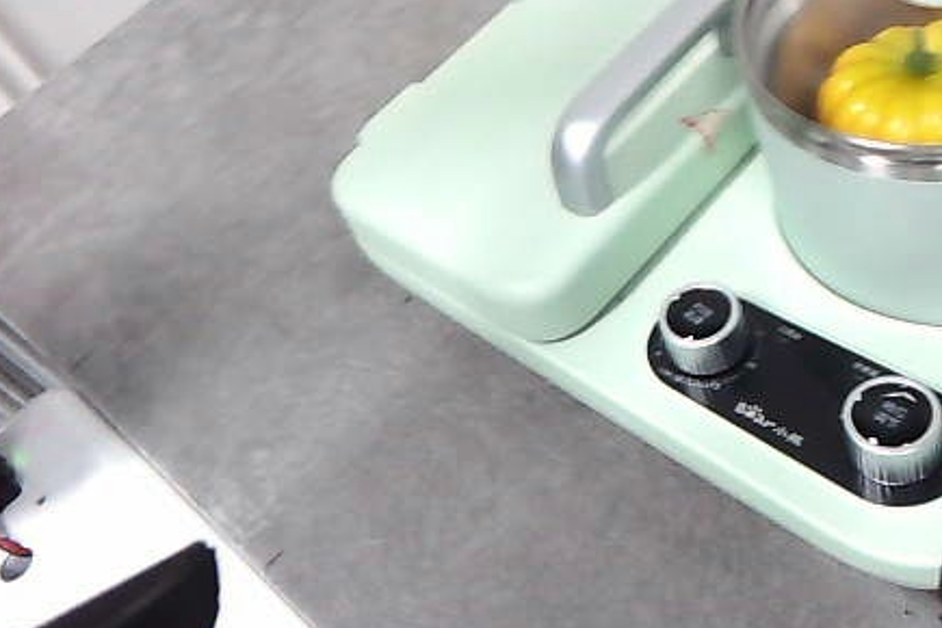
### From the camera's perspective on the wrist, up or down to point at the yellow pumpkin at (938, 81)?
up

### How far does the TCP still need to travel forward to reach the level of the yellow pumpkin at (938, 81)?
28.5 cm

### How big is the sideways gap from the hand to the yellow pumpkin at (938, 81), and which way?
13.9 cm right

